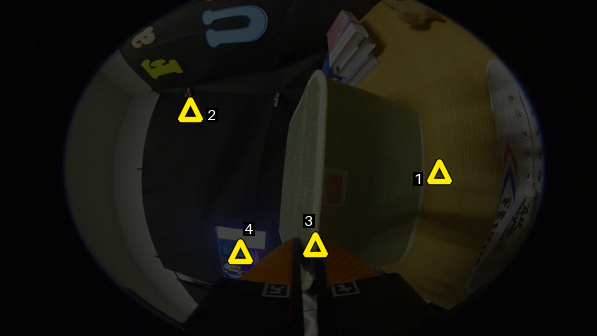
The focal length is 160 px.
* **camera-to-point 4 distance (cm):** 91.5
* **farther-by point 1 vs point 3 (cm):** 5.4
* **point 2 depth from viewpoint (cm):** 96.5
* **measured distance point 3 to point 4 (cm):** 106.1
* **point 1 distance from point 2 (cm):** 137.9
